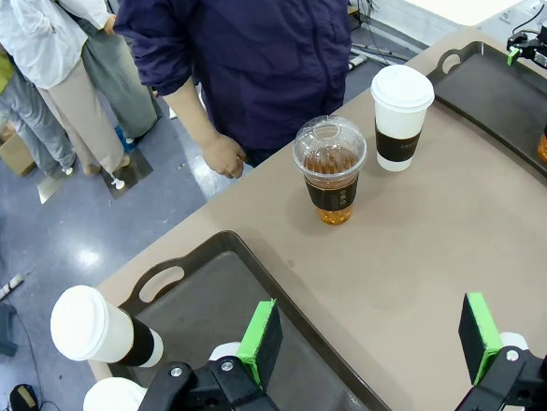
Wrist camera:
> The spot at (193, 374) — depth in cm? Round it. Answer in JSON.
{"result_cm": 10}
> How far does the camera sit from the spot at (43, 212) in cm? Round it. Answer in JSON.
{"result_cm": 193}
> The spot at (177, 29) is how far from the camera in cm? Round it. Answer in JSON.
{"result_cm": 53}
> Which of the spot at (213, 399) or the spot at (464, 188) is the shorter distance from the camera? Answer in JSON.
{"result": "spot at (213, 399)"}
> Guess how far the spot at (127, 251) is from the lens. Answer in cm. Round it. Answer in JSON.
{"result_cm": 163}
> Along the viewing direction, how far away is the spot at (458, 42) in cm? Round it. Answer in JSON.
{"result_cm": 72}
